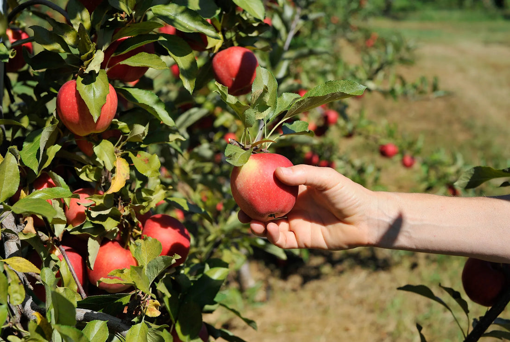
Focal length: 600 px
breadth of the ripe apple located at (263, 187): 8 cm
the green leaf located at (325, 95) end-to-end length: 9 cm
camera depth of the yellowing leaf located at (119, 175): 69 cm
